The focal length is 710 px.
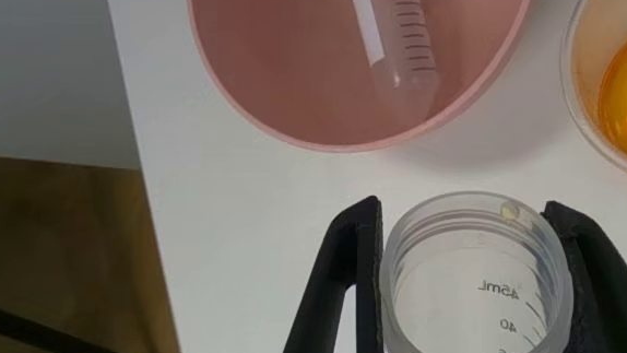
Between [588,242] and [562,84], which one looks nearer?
[588,242]

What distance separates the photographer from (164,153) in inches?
16.56

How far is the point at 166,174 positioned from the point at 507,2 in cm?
21.7

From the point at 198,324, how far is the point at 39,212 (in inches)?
51.49

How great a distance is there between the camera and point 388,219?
0.351 meters

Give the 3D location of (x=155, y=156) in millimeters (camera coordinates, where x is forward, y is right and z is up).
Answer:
(424, -89, 10)

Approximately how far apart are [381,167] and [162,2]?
168mm

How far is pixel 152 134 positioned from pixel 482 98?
0.195 meters

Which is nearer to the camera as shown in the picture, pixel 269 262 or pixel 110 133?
pixel 269 262

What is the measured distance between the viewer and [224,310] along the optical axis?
1.297ft

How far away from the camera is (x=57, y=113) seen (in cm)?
78.4

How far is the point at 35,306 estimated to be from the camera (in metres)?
1.601

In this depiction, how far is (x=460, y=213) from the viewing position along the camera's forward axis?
11.5 centimetres

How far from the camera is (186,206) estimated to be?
41.2 centimetres

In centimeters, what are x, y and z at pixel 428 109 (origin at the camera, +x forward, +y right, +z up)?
(31.0, 5.1, 2.9)

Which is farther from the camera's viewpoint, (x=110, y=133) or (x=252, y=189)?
(x=110, y=133)

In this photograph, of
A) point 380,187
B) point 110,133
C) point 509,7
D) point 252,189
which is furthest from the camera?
point 110,133

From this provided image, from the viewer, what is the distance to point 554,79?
0.318 m

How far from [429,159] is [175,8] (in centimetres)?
17.7

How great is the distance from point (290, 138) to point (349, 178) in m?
0.083

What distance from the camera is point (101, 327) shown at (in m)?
1.508

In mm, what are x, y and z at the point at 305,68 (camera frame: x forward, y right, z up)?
(343, -2, 50)

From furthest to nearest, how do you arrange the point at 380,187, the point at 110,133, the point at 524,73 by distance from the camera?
1. the point at 110,133
2. the point at 380,187
3. the point at 524,73
